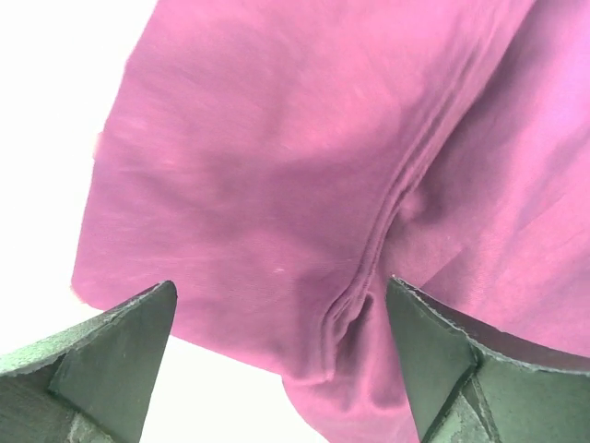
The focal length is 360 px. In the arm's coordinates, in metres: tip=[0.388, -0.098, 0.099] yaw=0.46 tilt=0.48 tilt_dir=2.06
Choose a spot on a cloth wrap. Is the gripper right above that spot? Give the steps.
Cloth wrap: pixel (277, 166)
Where the gripper would land: (287, 221)
Gap right in the picture: about -0.006 m
Gap up in the picture: about 0.033 m
Picture right, in the arm's axes = (cos(yaw), sin(yaw)) = (cos(0.46), sin(0.46)) = (0.896, 0.444)
Picture up, in the arm's axes = (-sin(yaw), cos(yaw)) = (-0.444, 0.896)
Move = gap right * picture right + gap up * picture up = -0.006 * (0.896, 0.444) + 0.033 * (-0.444, 0.896) = (-0.020, 0.027) m
Goal = tip + move = (0.388, -0.098) + (-0.020, 0.027) = (0.368, -0.071) m
Distance to move = sqrt((-0.020)^2 + 0.027^2) = 0.034 m
Lined up (within 0.02 m)? 0.034 >= 0.02, so no
